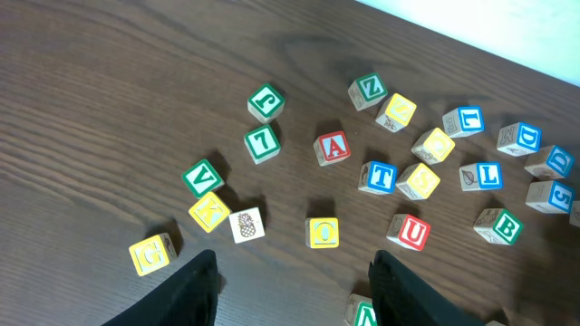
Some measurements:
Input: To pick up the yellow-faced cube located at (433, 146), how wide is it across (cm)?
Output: I'd say 4 cm.
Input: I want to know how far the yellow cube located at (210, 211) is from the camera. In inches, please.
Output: 11 in, roughly.
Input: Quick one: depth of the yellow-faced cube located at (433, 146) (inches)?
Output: I'd say 13 in.
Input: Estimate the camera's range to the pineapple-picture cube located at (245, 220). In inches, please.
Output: The depth is 12 in.
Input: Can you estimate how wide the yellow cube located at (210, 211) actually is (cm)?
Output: About 3 cm, judging by the image.
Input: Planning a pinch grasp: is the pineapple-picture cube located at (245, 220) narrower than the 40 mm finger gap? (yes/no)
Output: yes
